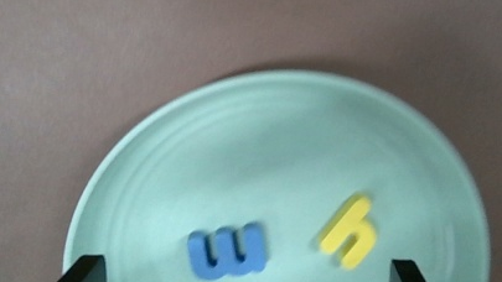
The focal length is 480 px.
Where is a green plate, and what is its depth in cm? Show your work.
Location: (269, 149)
Endpoints: (70, 231), (486, 231)
Size in the image = 486 - 70 = 416 px
Actual size ≈ 19.2 cm
Depth = focal length * actual size / size in the image = 480 * 19.2 / 416 = 22.2 cm
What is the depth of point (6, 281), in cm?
23.9
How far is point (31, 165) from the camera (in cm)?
23.0
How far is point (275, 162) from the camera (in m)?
0.235
